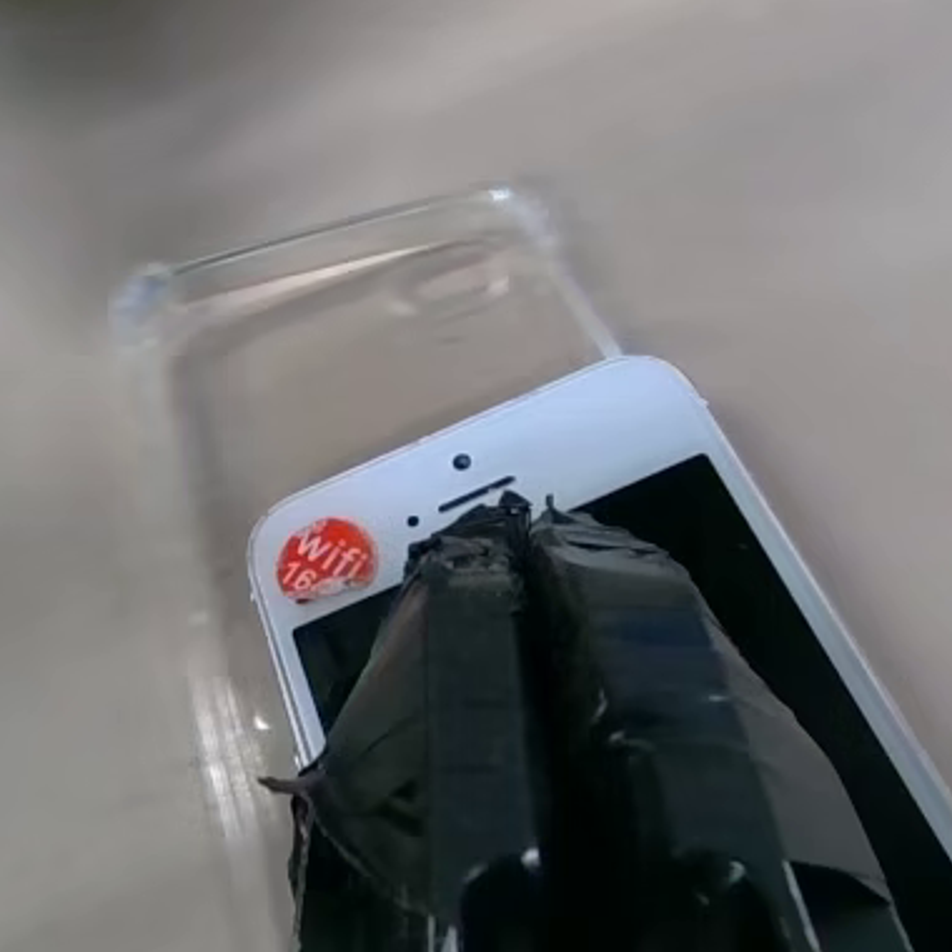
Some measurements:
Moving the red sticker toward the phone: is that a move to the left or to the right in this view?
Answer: right
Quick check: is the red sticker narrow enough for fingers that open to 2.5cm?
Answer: yes
